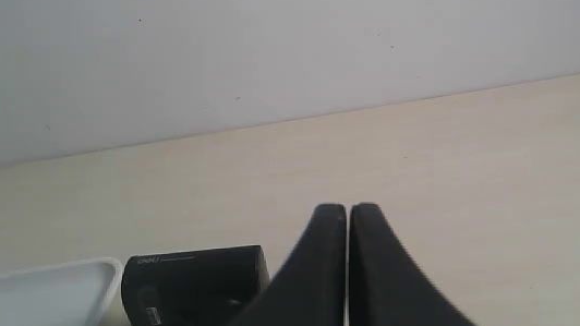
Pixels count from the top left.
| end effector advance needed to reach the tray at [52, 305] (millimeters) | 263 |
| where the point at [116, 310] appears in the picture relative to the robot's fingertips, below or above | below |
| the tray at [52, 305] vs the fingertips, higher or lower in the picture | lower |
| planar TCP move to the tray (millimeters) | left by 242 / down by 250 |
